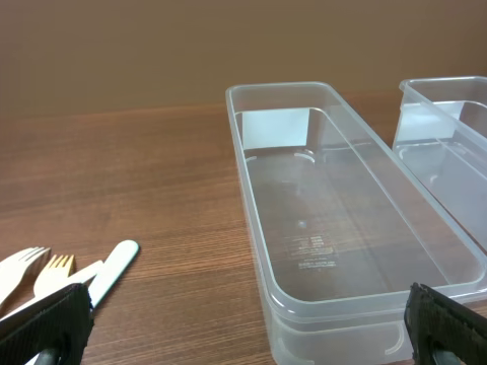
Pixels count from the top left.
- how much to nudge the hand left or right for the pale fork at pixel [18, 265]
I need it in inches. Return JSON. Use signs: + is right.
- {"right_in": -8.1}
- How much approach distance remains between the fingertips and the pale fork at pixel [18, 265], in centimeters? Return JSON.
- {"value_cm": 15.8}
